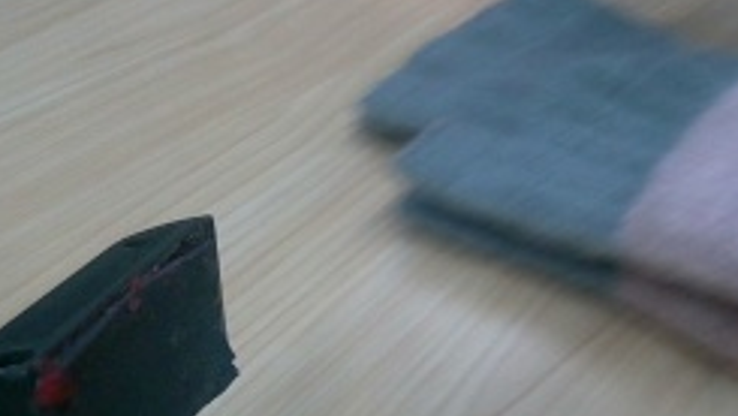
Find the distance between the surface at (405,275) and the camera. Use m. 0.181 meters.
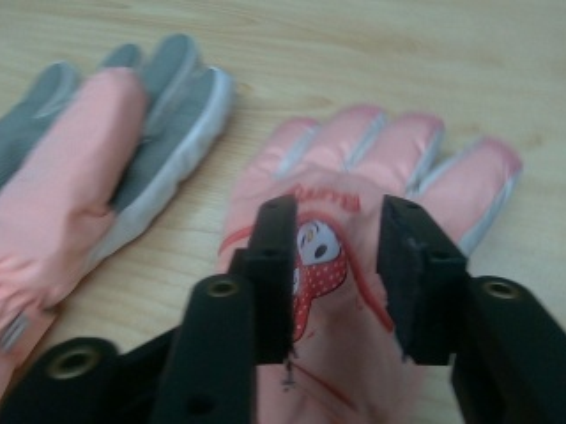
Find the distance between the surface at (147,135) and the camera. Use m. 0.188 meters.
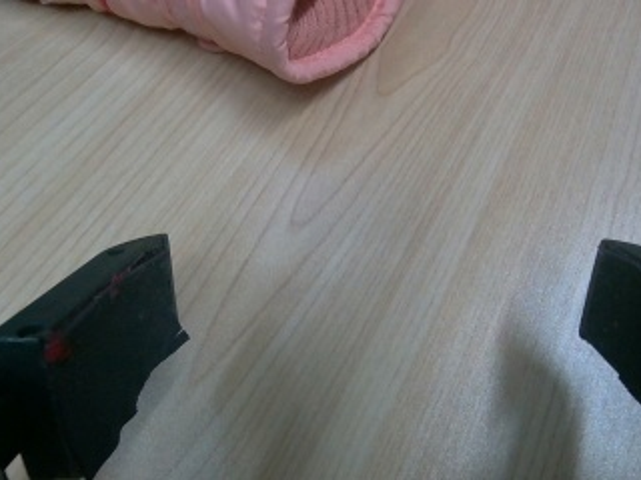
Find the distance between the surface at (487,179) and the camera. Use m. 0.131 meters.
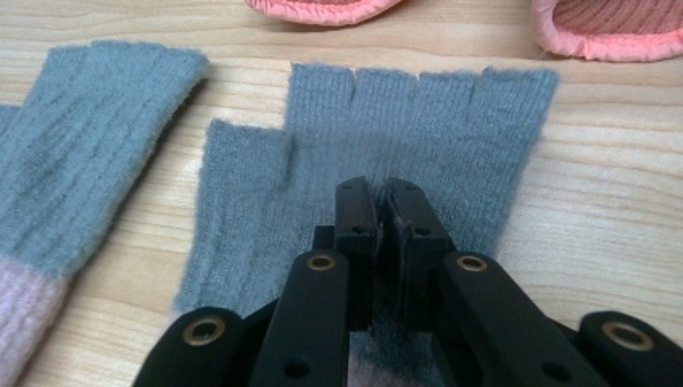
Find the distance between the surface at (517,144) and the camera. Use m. 0.096 meters.
